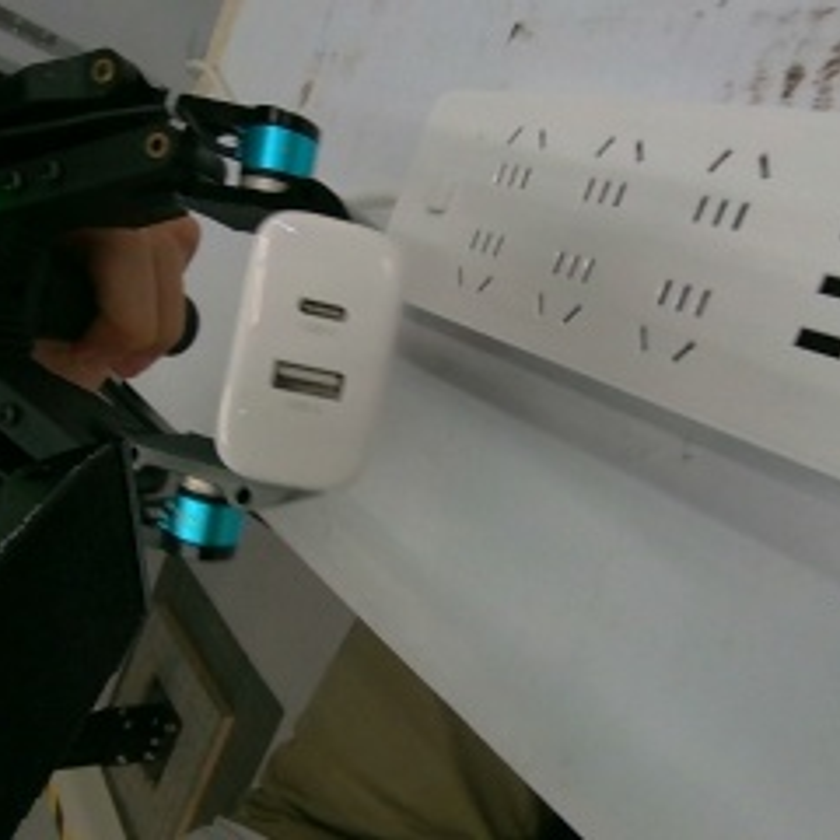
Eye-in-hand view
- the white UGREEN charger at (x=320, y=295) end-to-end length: 5cm
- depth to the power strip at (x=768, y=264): 20cm
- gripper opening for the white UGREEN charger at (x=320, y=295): 3cm
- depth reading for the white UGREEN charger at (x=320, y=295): 13cm
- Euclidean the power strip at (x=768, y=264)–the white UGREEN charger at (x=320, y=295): 13cm
